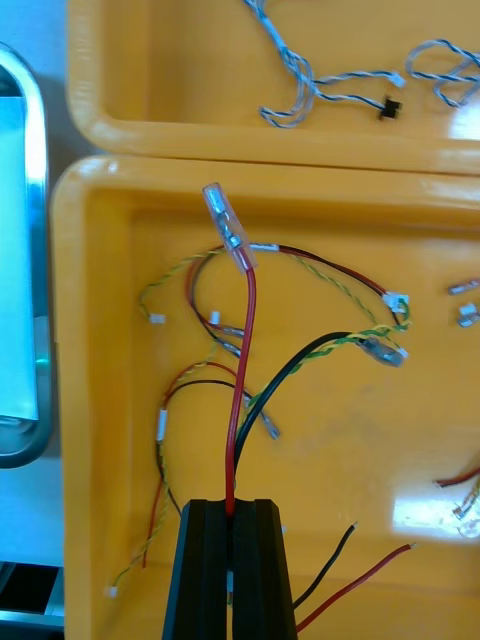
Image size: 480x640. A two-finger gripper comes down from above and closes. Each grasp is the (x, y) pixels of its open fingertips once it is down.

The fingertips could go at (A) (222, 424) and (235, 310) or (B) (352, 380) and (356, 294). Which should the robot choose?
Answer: B

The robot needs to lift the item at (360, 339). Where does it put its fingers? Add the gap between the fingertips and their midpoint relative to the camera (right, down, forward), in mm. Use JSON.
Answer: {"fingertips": [[323, 371], [331, 308]], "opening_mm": 42, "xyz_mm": [62, 13, 254]}

